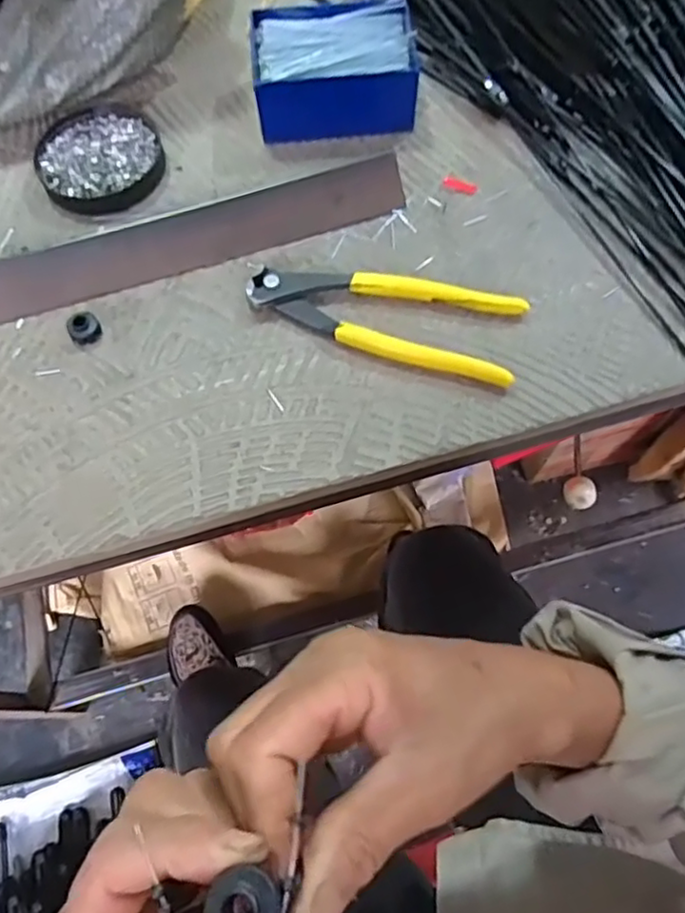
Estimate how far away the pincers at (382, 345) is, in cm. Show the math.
Opposite edges: (264, 268), (508, 316)
Actual size ≈ 14.8 cm
Apparent size = √((508 − 264)² + (316 − 268)²) = 249 px
Focal length ≈ 640 px
Depth = focal length × actual size ÷ apparent size = 640 × 14.8 ÷ 249 = 38.0 cm
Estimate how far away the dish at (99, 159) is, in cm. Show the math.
Opposite edges: (33, 159), (165, 159)
Actual size ≈ 9.0 cm
Apparent size = 165 − 33 = 132 px
Depth = focal length × actual size ÷ apparent size = 640 × 9.0 ÷ 132 = 43.6 cm
